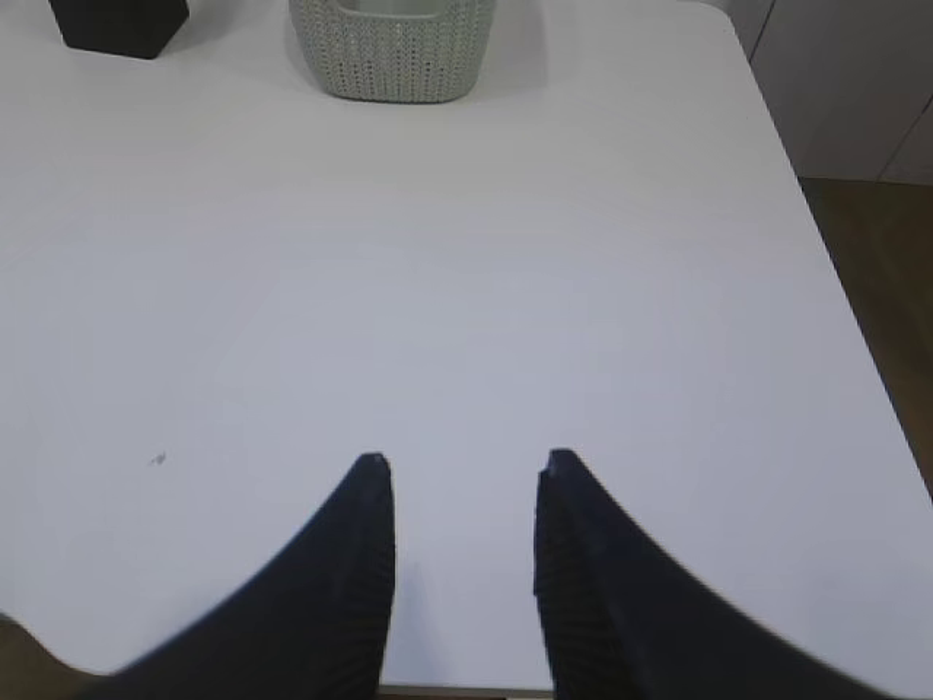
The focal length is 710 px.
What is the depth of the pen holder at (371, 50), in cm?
51.0
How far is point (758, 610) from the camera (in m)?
0.329
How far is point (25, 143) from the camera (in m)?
0.492
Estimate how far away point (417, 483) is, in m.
0.356
